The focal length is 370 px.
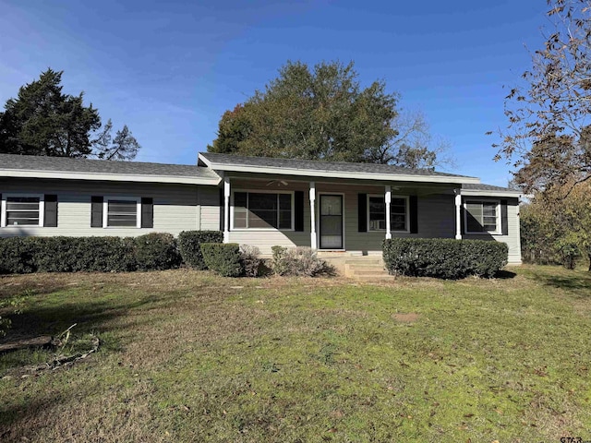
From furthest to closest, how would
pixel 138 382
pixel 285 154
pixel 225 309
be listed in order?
pixel 285 154, pixel 225 309, pixel 138 382

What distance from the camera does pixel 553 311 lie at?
684cm

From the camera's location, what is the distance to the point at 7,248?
9.48 m

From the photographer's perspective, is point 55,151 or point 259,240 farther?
point 55,151

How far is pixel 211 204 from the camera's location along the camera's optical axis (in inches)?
483

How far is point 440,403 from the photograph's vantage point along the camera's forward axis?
3.08 m

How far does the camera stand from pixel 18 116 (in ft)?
92.8

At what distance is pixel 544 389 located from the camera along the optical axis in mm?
3389

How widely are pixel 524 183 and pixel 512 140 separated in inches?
57.0

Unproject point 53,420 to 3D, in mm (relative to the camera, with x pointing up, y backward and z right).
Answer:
(-1416, -2662, -1724)

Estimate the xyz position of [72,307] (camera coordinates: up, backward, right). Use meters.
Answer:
(-1.41, -6.12, -3.65)

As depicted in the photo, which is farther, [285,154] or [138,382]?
[285,154]

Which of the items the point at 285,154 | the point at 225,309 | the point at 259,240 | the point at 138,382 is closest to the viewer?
the point at 138,382

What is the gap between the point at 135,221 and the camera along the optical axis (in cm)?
1159

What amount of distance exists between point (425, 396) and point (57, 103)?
35.6 m

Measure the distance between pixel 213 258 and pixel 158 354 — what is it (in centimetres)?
584

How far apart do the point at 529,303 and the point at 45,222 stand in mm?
12565

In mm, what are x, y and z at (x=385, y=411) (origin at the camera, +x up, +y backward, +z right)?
(-1482, -2922, 703)

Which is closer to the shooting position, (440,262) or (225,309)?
(225,309)

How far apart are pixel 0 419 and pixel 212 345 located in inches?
80.7

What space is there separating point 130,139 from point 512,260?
32.1 meters

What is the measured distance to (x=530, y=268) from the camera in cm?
1411

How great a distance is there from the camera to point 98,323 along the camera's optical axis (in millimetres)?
5215
